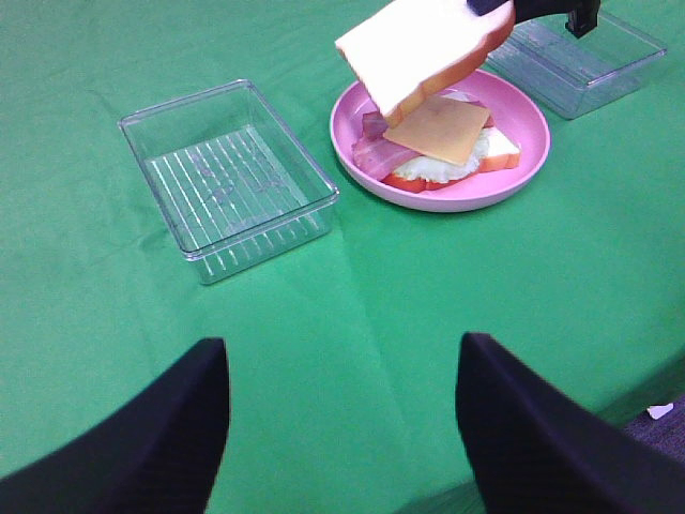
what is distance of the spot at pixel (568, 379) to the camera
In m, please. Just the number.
0.378
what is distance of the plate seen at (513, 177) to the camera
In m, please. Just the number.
0.497
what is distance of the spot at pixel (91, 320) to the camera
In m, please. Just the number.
0.409
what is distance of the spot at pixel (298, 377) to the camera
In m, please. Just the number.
0.378
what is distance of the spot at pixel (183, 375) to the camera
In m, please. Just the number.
0.097
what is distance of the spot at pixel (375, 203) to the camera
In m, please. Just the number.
0.488
